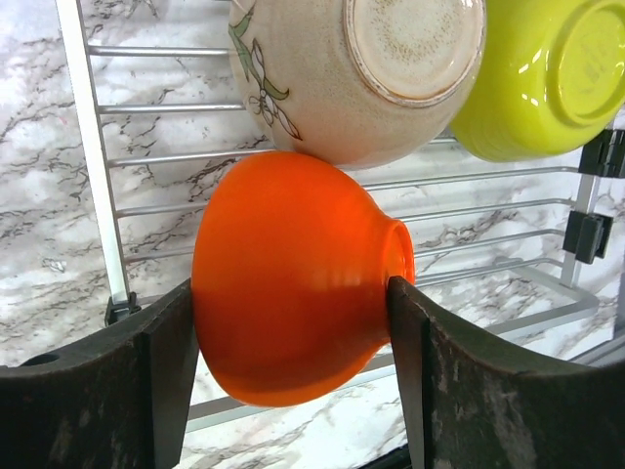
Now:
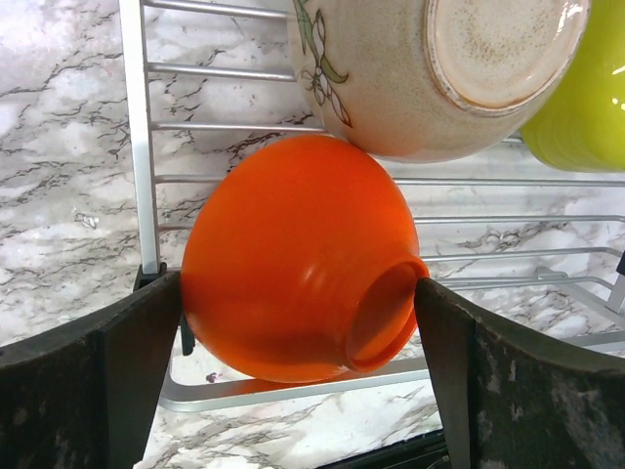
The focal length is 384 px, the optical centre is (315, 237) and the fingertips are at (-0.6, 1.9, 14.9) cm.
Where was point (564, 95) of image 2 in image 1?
[483, 94]
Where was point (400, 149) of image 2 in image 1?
[349, 153]
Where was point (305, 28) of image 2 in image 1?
[245, 59]
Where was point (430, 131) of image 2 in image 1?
[371, 129]
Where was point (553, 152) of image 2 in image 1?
[486, 147]
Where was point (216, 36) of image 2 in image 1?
[163, 77]
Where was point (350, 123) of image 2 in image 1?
[299, 136]
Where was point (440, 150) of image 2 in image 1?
[385, 150]
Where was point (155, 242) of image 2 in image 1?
[123, 275]
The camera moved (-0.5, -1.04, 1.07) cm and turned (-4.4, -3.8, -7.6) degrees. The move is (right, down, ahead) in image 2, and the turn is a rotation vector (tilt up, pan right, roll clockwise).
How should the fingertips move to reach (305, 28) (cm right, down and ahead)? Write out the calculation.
In image 1: (245, 59)
Lens distortion: small
Without the rotation = (245, 59) rotated by (4.4, 3.8, 7.6) degrees = (296, 17)
Shift in y = 17 − 28 = -11 px
Pixels from centre = 17 − 237 = -220 px
Depth = (focal length × move down − pixels from centre × move ahead) / shift = (384 × (-1.04) − (-220) × 1.07) / (-11) = (-399.36 − (-235.4)) / (-11) = -163.96 / (-11) = 14.9 cm
Right of the camera = (x − centre x) × depth / focal length = (305 − 315) × 14.9 / 384 = -0.4 cm
Down from the camera = (y − centre y) × depth / focal length = (28 − 237) × 14.9 / 384 = -8.1 cm
Offset = (right, down, depth) − fingertips = (-0.4, -8.1, 14.9) − (-0.6, 1.9, 14.9) = (0.2, -10.0, 0.0) cm
Between the fingers? no
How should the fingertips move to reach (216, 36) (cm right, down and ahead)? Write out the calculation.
In image 1: (163, 77)
Lens distortion: small
Without the rotation = (163, 77) rotated by (4.4, 3.8, 7.6) degrees = (211, 28)
Shift in y = 28 − 36 = -8 px, too small to triangulate
Estimated depth ≈ 19.2 cm
Right of the camera = (x − centre x) × depth / focal length = (216 − 315) × 19.2 / 384 = -5.0 cm
Down from the camera = (y − centre y) × depth / focal length = (36 − 237) × 19.2 / 384 = -10.0 cm
Offset = (right, down, depth) − fingertips = (-5.0, -10.0, 19.2) − (-0.6, 1.9, 14.9) = (-4.4, -11.9, 4.3) cm
Between the fingers? no
